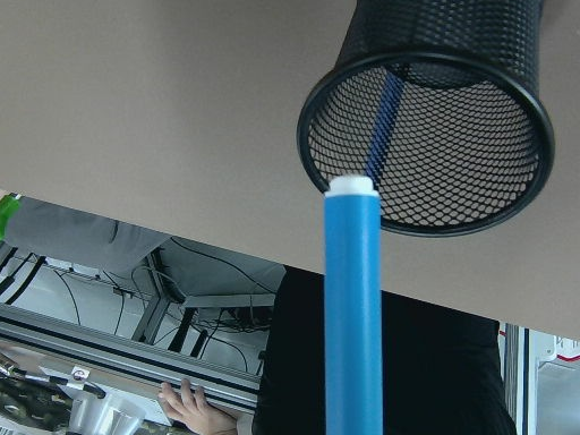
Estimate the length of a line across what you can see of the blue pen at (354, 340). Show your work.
Actual span ≈ 1.3 cm
Opposite edges: (325, 341), (381, 340)
Span in pixels = √((381 − 325)² + (341 − 340)²) = 56 px
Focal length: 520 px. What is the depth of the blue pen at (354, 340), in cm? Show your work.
Distance = focal length × actual span / span in pixels = 520 × 1.3 / 56 = 12.1 cm
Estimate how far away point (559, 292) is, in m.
0.392
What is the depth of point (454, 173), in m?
0.236
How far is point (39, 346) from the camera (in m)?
1.027
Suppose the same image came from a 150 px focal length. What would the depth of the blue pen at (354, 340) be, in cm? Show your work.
Distance = focal length × actual span / span in pixels = 150 × 1.3 / 56 = 3.5 cm
